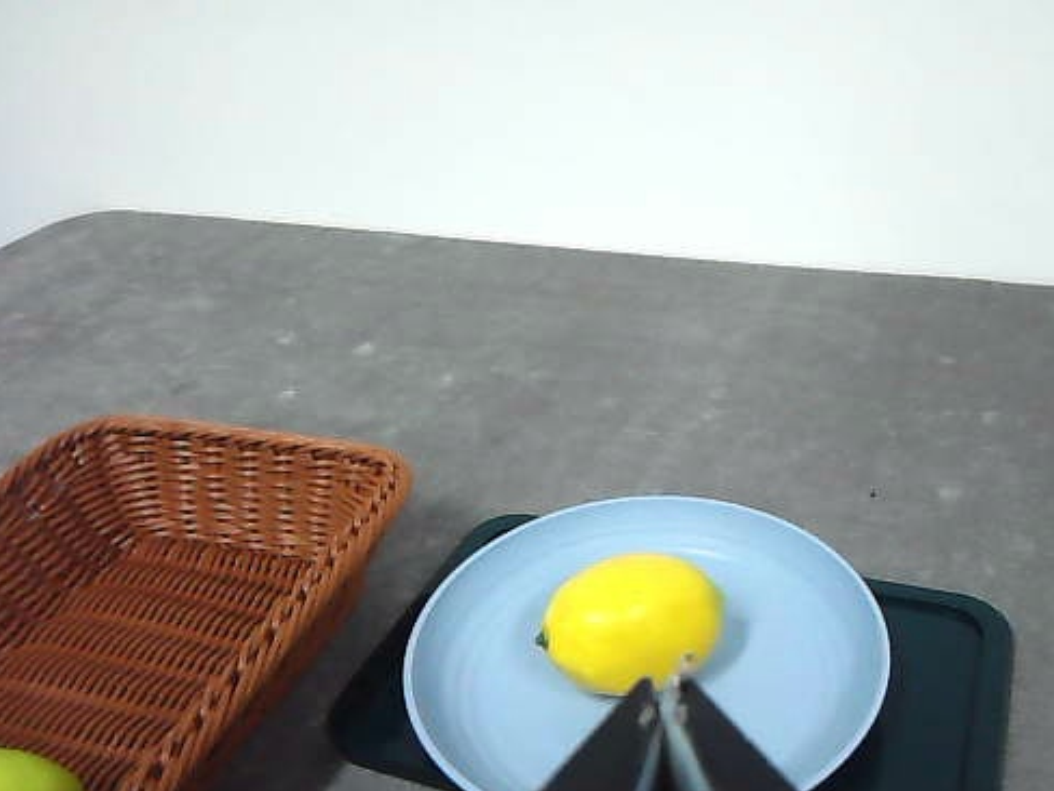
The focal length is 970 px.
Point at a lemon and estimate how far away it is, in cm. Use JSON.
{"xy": [629, 619], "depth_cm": 37.6}
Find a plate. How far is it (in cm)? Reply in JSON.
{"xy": [787, 651], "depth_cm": 42.0}
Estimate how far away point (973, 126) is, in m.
0.67
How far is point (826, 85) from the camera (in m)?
0.68
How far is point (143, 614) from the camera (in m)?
0.46
